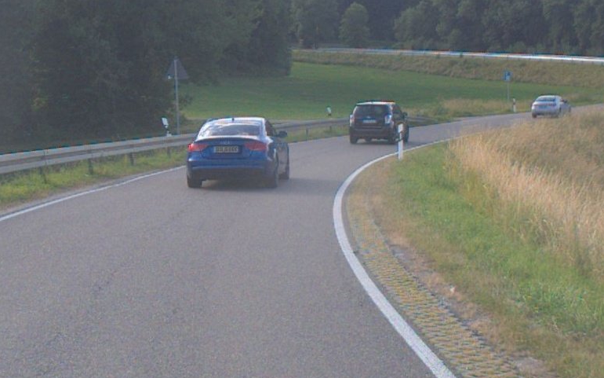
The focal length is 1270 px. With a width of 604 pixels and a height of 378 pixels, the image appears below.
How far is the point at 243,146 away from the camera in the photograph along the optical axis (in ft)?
79.0

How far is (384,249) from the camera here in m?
15.3

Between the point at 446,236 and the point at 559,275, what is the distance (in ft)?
11.5

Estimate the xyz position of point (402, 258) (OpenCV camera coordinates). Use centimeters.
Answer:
(111, 74, 1452)

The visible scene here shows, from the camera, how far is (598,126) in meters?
72.1

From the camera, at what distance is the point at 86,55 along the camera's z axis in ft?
255

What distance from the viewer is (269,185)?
81.2ft

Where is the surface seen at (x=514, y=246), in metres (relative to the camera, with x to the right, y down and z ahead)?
(2.46, 0.63, 15.09)

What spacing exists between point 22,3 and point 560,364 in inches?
2655

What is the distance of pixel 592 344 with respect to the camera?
29.9 feet

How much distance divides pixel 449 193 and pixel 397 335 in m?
13.8

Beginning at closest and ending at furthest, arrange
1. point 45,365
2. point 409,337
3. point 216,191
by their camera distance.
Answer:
point 45,365 < point 409,337 < point 216,191

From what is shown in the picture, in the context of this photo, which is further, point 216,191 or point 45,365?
point 216,191

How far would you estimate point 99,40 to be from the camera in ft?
258

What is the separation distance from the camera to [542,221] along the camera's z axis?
59.4 ft

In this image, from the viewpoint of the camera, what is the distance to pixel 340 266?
13480 mm

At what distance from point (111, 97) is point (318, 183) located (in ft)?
173

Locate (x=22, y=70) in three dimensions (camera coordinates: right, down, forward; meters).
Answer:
(-16.14, -6.48, 71.81)

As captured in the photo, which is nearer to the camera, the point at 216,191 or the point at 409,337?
the point at 409,337

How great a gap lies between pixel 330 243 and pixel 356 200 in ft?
22.9

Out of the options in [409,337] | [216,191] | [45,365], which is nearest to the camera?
[45,365]

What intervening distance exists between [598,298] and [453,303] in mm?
1237
